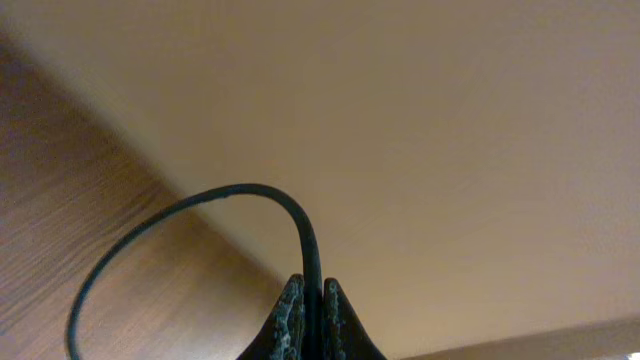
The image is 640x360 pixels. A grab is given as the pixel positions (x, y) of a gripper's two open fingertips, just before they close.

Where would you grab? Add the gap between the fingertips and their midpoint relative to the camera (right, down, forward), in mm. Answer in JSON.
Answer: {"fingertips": [[146, 210], [157, 236]], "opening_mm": 36, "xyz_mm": [-204, 56, 400]}

